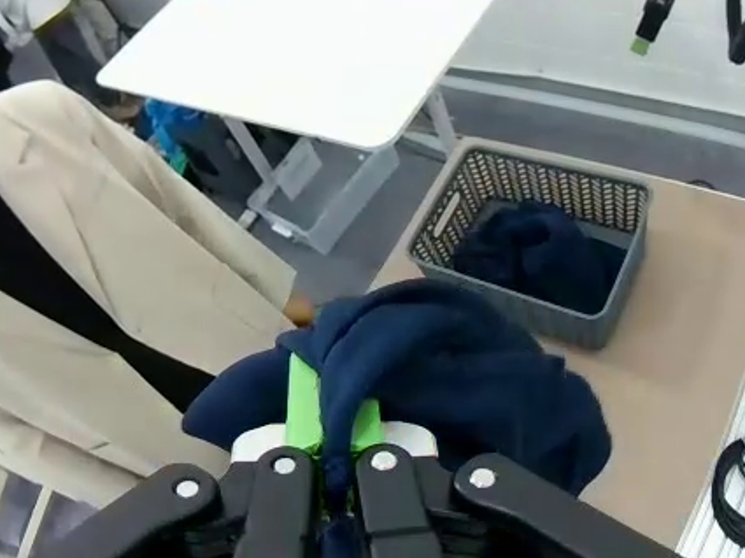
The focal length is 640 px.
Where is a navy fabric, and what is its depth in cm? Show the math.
Position in the image: (532, 250)
Endpoints: (527, 293), (555, 206)
Span in pixels = √((555 - 527)² + (293 - 206)²) = 91 px
Actual span ≈ 12.9 cm
Depth = focal length × actual span / span in pixels = 640 × 12.9 / 91 = 90.7 cm
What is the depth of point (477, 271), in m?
0.902
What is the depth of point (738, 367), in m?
0.744
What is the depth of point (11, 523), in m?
1.986
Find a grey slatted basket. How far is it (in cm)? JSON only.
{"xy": [488, 179], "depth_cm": 100.9}
